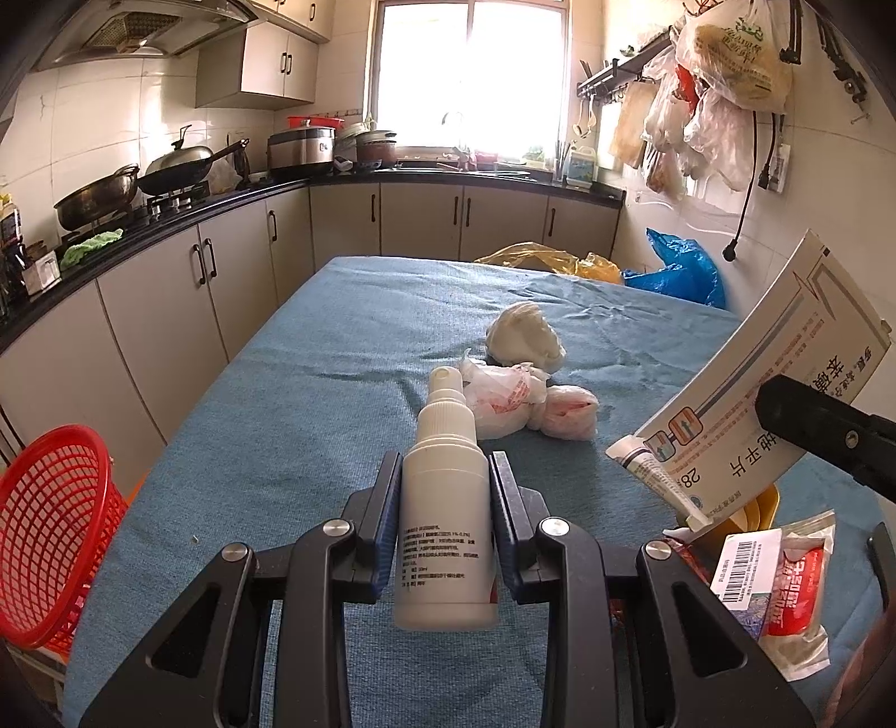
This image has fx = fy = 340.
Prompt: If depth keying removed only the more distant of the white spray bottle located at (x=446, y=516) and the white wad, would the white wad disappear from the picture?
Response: Yes.

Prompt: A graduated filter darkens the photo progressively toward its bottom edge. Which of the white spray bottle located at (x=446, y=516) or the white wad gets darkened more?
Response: The white spray bottle.

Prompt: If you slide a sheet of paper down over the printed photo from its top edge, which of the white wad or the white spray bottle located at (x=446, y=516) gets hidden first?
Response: The white wad.

